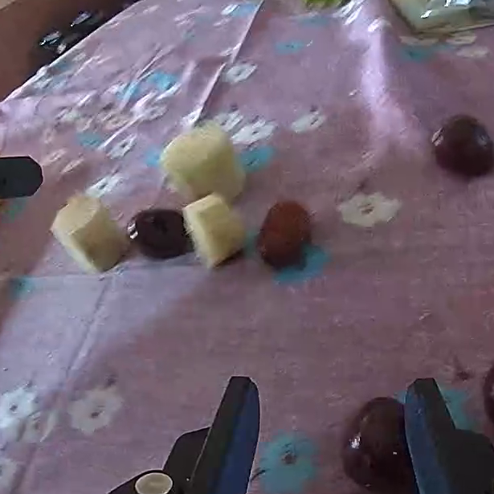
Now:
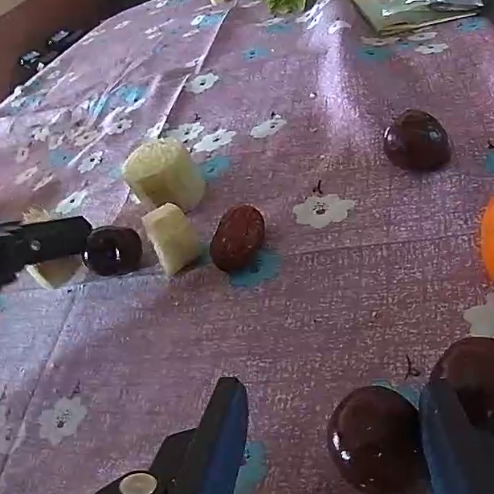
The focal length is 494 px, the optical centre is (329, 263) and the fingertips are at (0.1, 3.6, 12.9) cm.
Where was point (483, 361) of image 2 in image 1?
out of view
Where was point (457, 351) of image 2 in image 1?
out of view
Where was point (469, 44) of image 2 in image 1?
out of view
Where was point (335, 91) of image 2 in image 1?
[377, 90]
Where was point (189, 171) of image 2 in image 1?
[230, 162]
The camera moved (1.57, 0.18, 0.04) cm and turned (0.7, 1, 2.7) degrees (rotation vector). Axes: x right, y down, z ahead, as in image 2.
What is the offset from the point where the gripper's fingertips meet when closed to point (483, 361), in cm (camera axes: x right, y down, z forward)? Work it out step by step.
Match in image 1: out of view, so can't triangulate
Depth by eye ≈ 12.9 cm
Right of the camera ≈ 4.3 cm
Down from the camera ≈ 2.7 cm
Offset = (right, down, depth) - fingertips = (4.3, 2.7, 12.9) - (0.1, 3.6, 12.9) = (4.2, -0.9, 0.0) cm
Is that point where the fingertips would close? maybe
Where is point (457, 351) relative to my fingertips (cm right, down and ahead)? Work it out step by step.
Match in image 1: out of view, so can't triangulate
Depth by eye ≈ 13.4 cm
Right of the camera ≈ 3.6 cm
Down from the camera ≈ 2.5 cm
Offset = (right, down, depth) - fingertips = (3.6, 2.5, 13.4) - (0.1, 3.6, 12.9) = (3.5, -1.1, 0.5) cm
Is that point where the fingertips would close? maybe
